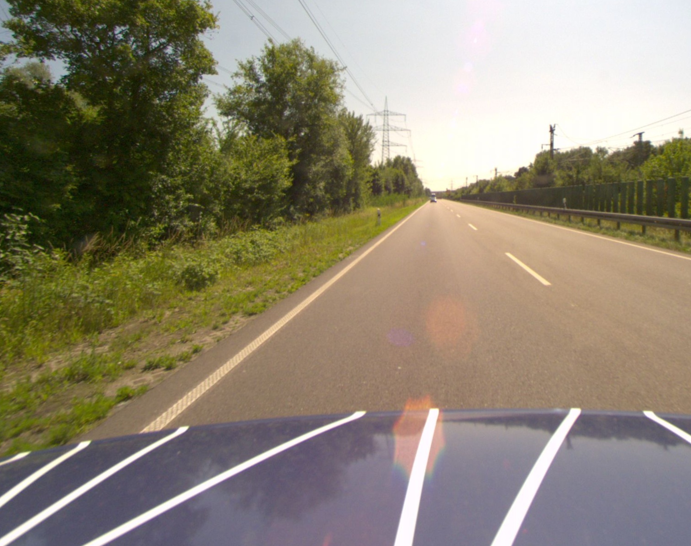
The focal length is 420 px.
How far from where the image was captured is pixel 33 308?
5682 millimetres

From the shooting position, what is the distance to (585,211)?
58.3ft

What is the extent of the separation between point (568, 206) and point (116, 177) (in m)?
19.5

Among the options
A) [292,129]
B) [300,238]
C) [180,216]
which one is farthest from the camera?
[292,129]

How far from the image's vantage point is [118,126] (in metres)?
10.8

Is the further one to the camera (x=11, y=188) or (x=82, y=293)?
(x=11, y=188)

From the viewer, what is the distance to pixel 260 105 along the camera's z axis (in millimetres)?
21730

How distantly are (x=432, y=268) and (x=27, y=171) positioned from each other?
315 inches

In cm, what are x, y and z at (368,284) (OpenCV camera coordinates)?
(51, 21, 831)

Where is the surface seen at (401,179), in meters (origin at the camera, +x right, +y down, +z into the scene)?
(10.95, -17.36, 76.93)

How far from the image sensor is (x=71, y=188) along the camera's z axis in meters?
9.66

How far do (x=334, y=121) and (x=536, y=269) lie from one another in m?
19.0

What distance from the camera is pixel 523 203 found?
31246mm

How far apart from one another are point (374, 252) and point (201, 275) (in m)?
5.62

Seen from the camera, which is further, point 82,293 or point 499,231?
point 499,231

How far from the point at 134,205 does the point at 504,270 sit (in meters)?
9.26

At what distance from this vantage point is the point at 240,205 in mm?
20128

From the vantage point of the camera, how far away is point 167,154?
1192 centimetres

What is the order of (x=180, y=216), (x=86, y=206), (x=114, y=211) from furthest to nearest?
(x=180, y=216) > (x=114, y=211) > (x=86, y=206)

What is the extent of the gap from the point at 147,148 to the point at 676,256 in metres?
13.7

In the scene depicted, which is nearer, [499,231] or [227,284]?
[227,284]

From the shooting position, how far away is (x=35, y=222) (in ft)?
30.7

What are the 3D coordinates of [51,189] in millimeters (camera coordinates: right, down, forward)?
(-5337, -1652, 9047)
